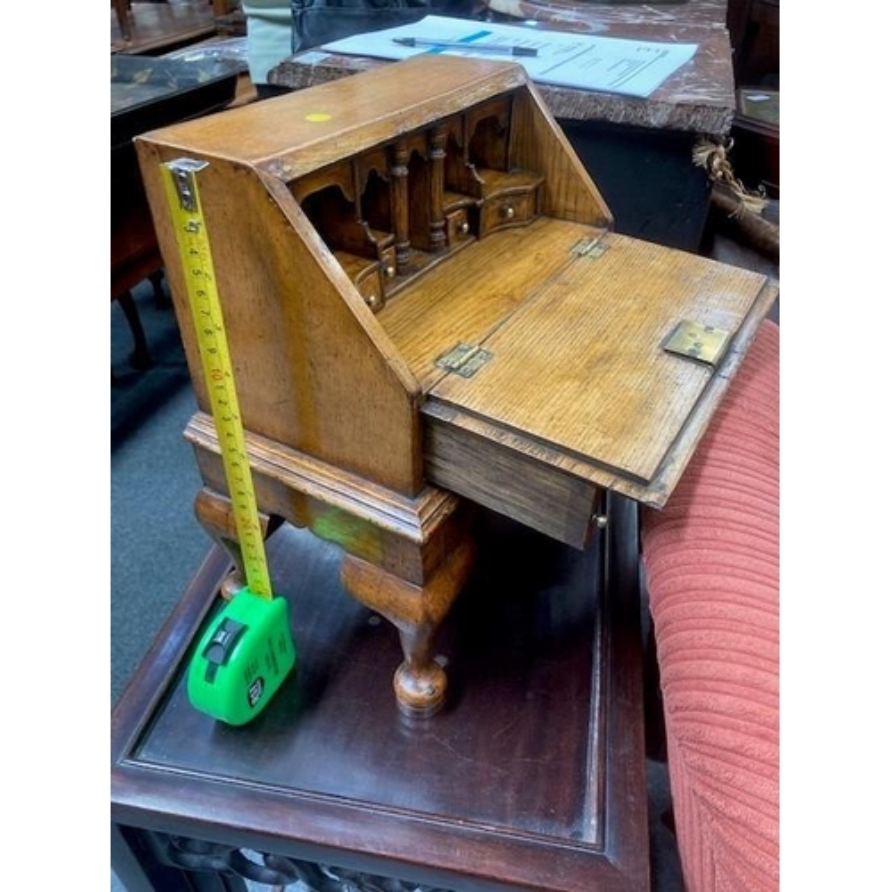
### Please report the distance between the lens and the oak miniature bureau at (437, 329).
Its depth is about 58.9 cm.

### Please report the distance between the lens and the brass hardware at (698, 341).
Its depth is about 58.5 cm.

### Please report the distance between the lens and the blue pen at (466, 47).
Its depth is about 93.8 cm.

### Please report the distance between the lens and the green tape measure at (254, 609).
Its depth is about 59.9 cm.

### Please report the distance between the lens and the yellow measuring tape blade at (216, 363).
Its depth is about 53.2 cm.

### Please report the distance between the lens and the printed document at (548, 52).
Its depth is about 95.5 cm.

